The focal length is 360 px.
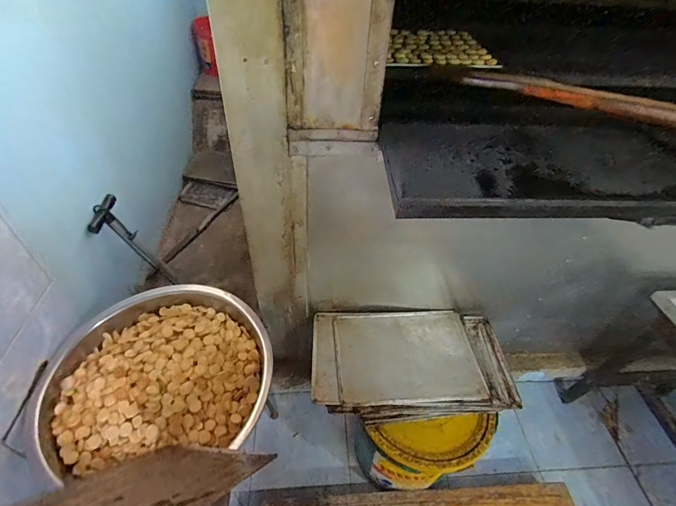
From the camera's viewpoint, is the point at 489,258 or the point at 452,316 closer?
the point at 452,316

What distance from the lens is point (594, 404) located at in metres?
1.762

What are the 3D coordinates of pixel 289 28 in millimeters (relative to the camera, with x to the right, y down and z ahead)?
(-88, -407, 649)

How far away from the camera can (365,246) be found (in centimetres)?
132.3

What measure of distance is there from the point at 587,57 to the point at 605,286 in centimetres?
86.6

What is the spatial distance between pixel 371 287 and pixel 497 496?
891 millimetres

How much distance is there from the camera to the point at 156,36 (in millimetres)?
2054

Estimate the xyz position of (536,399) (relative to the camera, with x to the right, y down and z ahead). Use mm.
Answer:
(1002, 738, 1804)

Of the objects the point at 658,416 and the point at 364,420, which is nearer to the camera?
the point at 364,420

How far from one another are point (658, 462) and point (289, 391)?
1633mm

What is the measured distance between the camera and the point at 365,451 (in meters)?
1.527

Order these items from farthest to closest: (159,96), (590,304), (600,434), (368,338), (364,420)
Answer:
(159,96), (600,434), (590,304), (368,338), (364,420)

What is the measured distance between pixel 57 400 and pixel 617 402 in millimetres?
2240

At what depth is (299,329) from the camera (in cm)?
134.0

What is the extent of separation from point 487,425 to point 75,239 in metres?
1.493

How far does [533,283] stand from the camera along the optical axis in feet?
5.085

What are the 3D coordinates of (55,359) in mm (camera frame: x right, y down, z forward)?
(-841, 317, 1065)

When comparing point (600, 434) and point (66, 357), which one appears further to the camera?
point (600, 434)

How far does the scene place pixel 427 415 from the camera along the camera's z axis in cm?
107.6

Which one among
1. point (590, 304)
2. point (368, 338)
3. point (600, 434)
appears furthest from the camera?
point (600, 434)

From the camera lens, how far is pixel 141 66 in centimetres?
197.6

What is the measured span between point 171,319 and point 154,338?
119 mm

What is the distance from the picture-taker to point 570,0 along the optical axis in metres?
0.830
